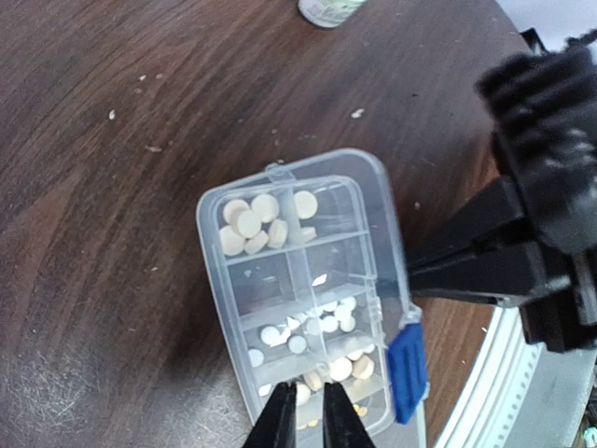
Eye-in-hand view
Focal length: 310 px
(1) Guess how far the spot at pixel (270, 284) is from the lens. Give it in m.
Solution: The spot at pixel (270, 284) appears at a camera distance of 0.115 m.
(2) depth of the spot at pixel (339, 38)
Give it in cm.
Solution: The camera is separated from the spot at pixel (339, 38) by 16.3 cm.
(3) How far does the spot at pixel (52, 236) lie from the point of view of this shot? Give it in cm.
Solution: The spot at pixel (52, 236) sits 9.6 cm from the camera.
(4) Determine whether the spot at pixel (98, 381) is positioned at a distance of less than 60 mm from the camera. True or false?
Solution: False
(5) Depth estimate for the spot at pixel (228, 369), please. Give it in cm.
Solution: The spot at pixel (228, 369) sits 12.5 cm from the camera.
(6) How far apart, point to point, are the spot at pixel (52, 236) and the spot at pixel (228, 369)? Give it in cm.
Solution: The direct distance between the spot at pixel (52, 236) and the spot at pixel (228, 369) works out to 9.2 cm.
